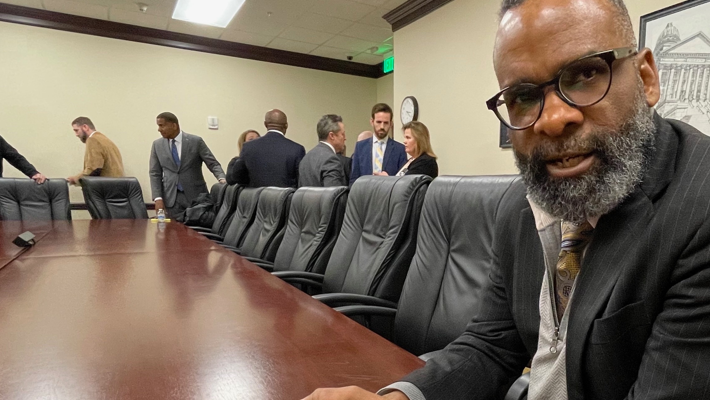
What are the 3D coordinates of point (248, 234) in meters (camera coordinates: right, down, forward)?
(-0.82, 0.28, 3.73)

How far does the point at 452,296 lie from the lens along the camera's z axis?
1519 mm

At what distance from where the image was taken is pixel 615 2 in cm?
73

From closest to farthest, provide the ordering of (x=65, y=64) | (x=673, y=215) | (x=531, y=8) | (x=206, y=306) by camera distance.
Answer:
(x=673, y=215) → (x=531, y=8) → (x=206, y=306) → (x=65, y=64)

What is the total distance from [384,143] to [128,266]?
286 cm

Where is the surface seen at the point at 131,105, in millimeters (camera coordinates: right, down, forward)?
(-2792, -1150, 6352)

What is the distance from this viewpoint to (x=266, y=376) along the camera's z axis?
0.83 m

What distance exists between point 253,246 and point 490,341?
9.26 ft

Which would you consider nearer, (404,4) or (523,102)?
(523,102)

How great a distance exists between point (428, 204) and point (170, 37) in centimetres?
571

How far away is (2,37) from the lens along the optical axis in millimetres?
5789

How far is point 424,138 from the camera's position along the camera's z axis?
3.74 m

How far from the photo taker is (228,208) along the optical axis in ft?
15.4

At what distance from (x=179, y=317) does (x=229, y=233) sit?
3.04m

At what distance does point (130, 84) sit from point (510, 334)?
650cm

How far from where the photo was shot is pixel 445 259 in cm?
161

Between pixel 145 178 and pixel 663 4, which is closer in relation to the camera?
pixel 663 4

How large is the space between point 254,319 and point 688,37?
9.54ft

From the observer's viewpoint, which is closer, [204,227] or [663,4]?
[663,4]

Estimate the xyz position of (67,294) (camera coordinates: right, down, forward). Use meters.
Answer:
(-0.88, 0.30, 1.51)

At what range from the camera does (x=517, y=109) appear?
2.55 feet

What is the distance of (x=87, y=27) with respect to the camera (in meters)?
6.08

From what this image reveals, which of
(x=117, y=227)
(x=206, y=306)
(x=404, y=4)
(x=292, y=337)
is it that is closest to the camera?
(x=292, y=337)
